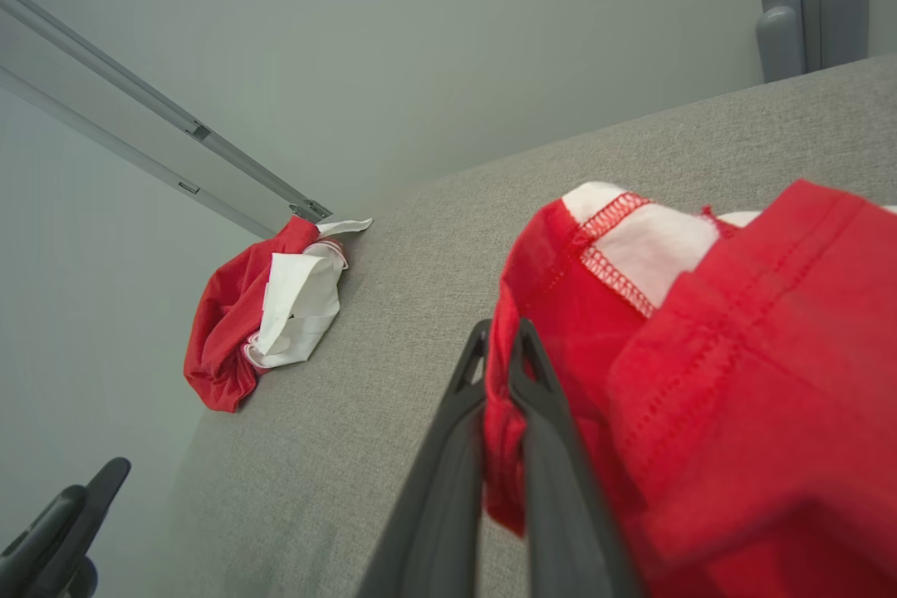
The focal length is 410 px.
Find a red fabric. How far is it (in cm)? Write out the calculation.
Pixel: (220, 372)
Endpoints: (206, 404), (270, 239)
Apparent span = sqrt((270 - 206)^2 + (404 - 239)^2) = 177 px
True span: about 17.1 cm
Depth = focal length * true span / apparent span = 410 * 17.1 / 177 = 39.6 cm
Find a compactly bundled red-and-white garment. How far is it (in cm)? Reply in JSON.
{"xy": [268, 306], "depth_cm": 31.8}
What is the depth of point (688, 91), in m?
0.47
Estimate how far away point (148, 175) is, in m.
0.70
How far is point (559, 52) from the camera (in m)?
0.47
